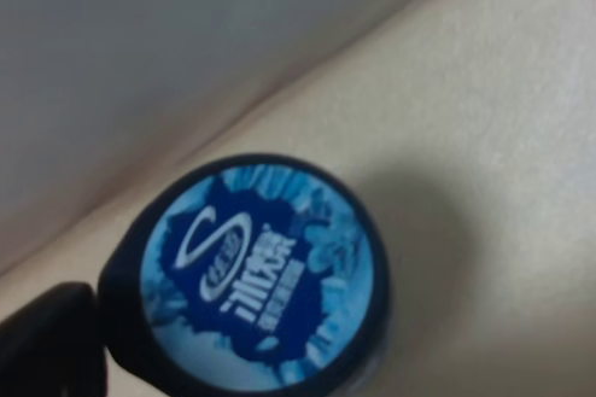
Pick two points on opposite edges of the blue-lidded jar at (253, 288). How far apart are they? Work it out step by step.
Actual size ~ 4.8 cm
Opposite edges: (140, 216), (368, 361)
Size in the image = sqrt((368 - 140)**2 + (361 - 216)**2) = 270 px
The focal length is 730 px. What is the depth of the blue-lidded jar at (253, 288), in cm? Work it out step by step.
Depth = focal length * actual size / size in the image = 730 * 4.8 / 270 = 13.0 cm
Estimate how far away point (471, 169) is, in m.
0.231
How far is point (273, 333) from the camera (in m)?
0.125
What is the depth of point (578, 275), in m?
0.220
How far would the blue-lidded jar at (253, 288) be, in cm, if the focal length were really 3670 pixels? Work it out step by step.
Depth = focal length * actual size / size in the image = 3670 * 4.8 / 270 = 65.2 cm
